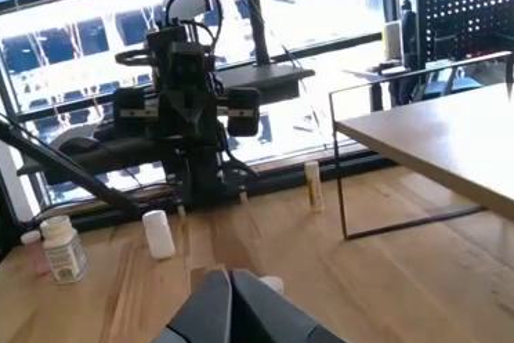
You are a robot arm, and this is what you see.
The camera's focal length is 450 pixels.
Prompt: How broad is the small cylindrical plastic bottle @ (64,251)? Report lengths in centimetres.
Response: 4.6 cm

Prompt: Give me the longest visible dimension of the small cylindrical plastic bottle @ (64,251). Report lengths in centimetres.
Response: 9.0 cm

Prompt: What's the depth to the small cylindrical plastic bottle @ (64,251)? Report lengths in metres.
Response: 0.582 m

